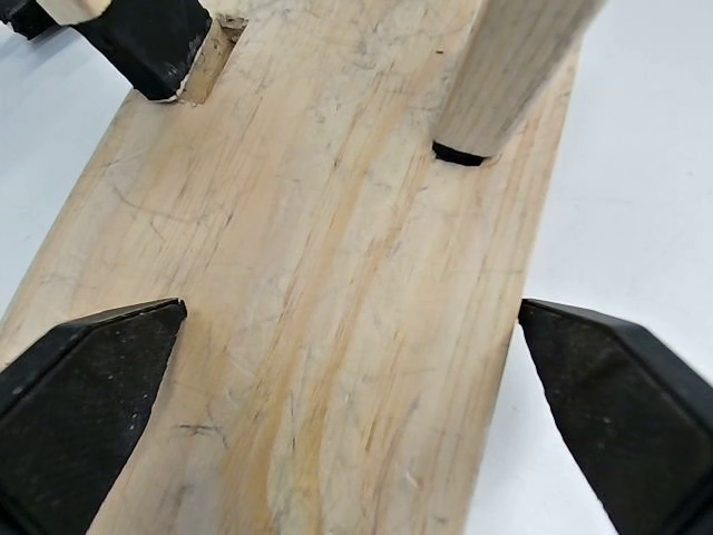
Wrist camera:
the point at (177, 137) vs the board at (323, 300), which is further away the point at (177, 137)
the seated leg at (507, 67) vs the point at (206, 162), which is further away the point at (206, 162)
the point at (275, 180) vs the point at (283, 425), which is further away the point at (275, 180)
the point at (98, 362) vs the point at (162, 397), which is further away the point at (162, 397)
Estimate the distance from the camera to the point at (377, 503). 7.9 cm
What's the spatial distance between the seated leg at (507, 67) and the board at (323, 300)? 7.3 cm
